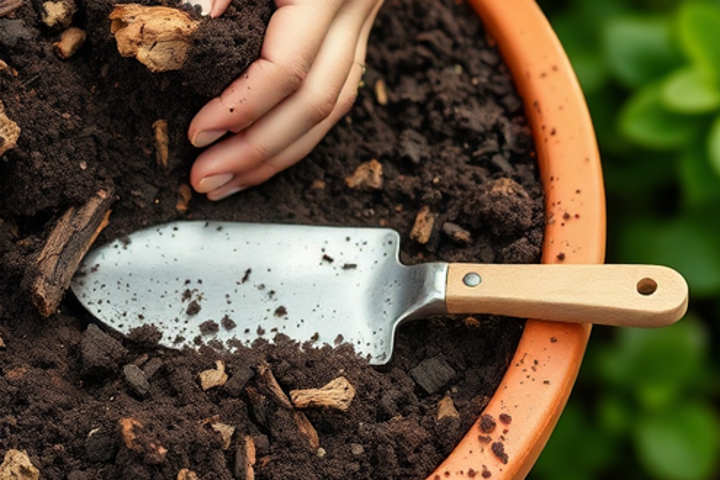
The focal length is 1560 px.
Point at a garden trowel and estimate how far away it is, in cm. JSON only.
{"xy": [338, 285], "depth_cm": 68.9}
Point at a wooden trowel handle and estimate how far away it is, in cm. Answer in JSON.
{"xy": [569, 292], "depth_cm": 65.1}
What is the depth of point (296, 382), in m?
0.660
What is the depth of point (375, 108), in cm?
74.8
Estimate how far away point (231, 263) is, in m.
0.697
